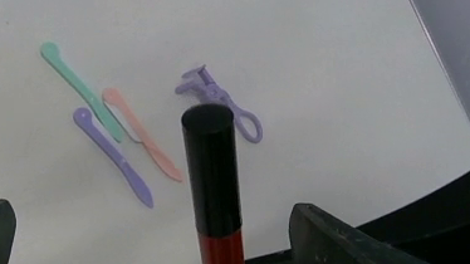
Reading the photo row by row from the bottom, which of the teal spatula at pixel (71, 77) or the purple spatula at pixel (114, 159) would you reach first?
the purple spatula

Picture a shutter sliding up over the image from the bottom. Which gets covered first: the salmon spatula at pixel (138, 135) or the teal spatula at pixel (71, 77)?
the salmon spatula

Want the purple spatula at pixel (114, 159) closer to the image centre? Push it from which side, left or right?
left

